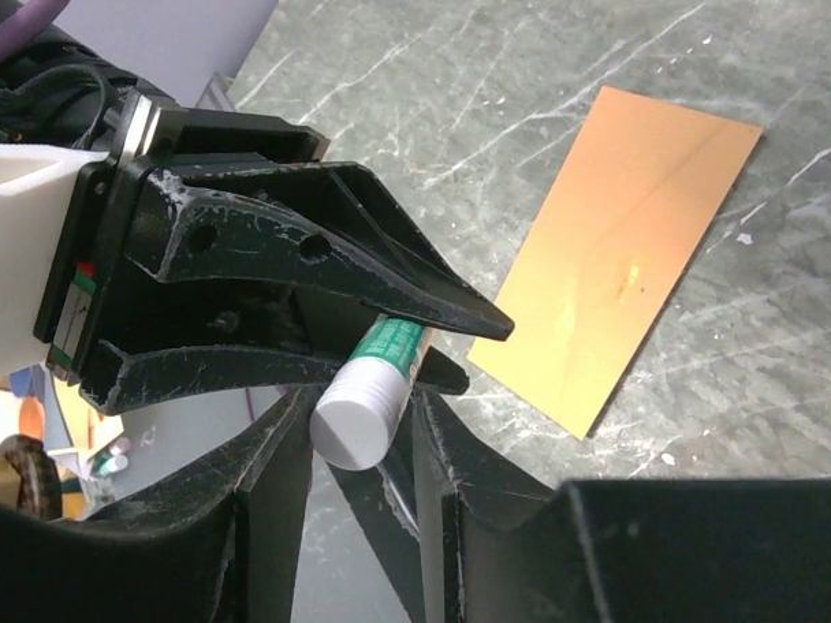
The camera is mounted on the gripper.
- Next: overall length of the envelope at 656,157. Answer in centimetres. Roughly is fine. Tell me briefly.
- About 22 cm, I think.
- Does the width of the envelope at 656,157 exceed 18 cm? Yes or no?
- No.
- Which is nearer to the camera, would you say: the envelope at 656,157 or the glue stick at 358,409? Tell me briefly.
- The glue stick, by the look of it.
